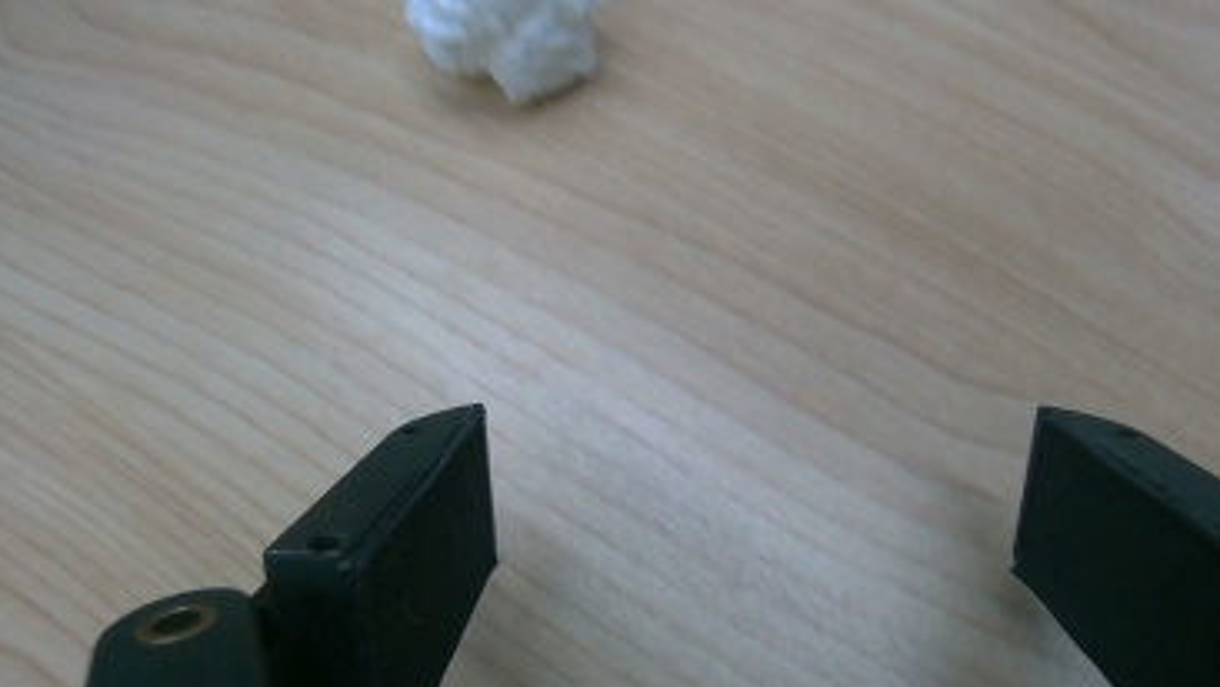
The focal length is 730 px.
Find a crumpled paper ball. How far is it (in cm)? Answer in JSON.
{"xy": [501, 45], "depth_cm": 13.6}
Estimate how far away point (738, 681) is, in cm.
10.6
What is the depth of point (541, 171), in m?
0.143
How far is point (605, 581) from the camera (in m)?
0.113
